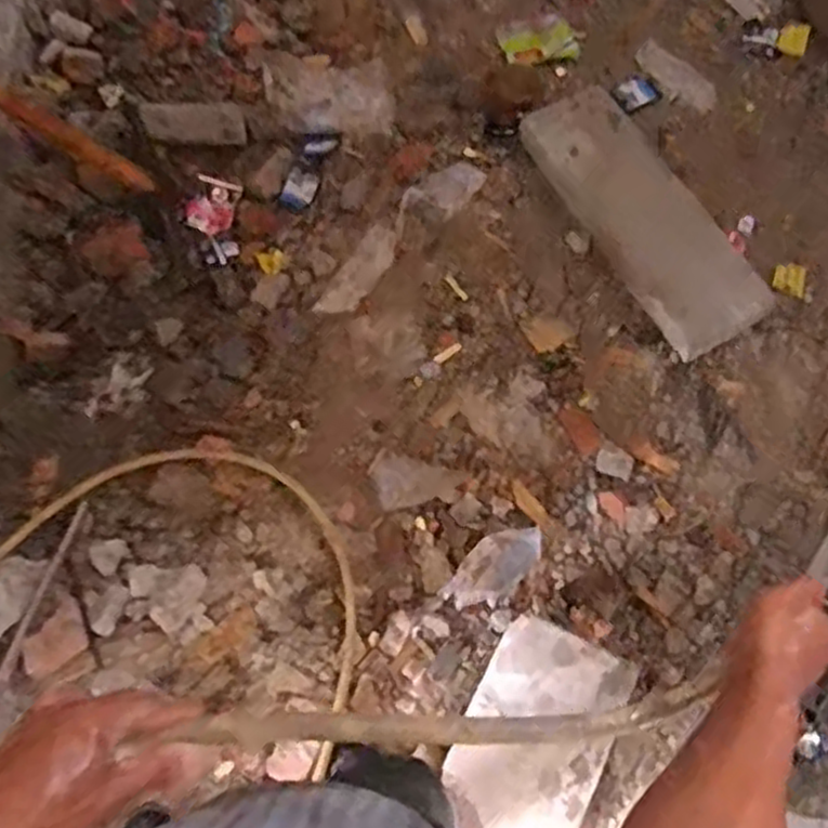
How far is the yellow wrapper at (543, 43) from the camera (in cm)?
180.1
